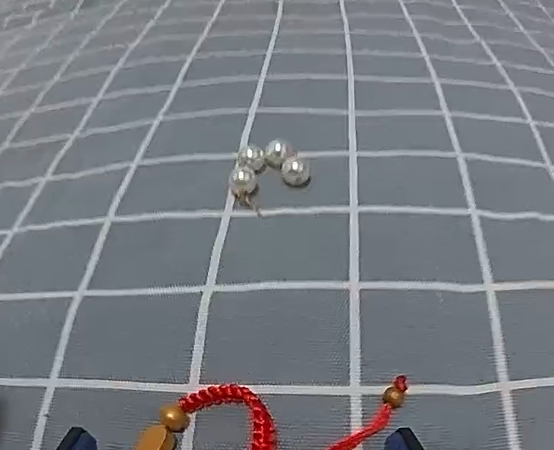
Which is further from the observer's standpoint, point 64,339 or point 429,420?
point 64,339

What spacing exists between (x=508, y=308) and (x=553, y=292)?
0.022 metres

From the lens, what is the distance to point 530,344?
0.452ft

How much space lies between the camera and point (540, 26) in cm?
32.9

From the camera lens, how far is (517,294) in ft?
0.496

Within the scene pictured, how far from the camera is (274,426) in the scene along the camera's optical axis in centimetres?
12.3

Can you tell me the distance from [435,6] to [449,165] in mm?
222

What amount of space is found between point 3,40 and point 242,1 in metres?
0.234

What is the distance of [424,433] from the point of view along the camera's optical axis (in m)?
0.121

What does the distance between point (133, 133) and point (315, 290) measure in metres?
0.134

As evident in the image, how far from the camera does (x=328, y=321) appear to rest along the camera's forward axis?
0.486 feet

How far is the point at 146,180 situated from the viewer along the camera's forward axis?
20.2 centimetres

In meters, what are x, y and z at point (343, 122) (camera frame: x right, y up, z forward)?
(0.032, 0.051, 0.224)

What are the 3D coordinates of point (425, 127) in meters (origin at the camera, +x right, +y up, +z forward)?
(0.073, 0.050, 0.221)

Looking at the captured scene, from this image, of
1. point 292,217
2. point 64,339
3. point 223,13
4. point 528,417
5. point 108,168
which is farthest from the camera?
point 223,13

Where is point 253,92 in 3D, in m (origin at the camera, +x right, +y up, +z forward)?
(-0.012, 0.073, 0.250)

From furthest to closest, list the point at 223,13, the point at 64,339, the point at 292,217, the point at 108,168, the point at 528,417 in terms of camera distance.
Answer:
the point at 223,13 > the point at 108,168 > the point at 292,217 > the point at 64,339 > the point at 528,417

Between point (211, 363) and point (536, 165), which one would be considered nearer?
point (211, 363)

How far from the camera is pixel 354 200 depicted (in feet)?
0.608

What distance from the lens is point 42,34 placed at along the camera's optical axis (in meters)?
0.366

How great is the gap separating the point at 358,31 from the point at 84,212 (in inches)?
8.87

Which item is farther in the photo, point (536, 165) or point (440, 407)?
point (536, 165)

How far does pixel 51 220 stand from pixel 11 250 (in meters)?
0.023
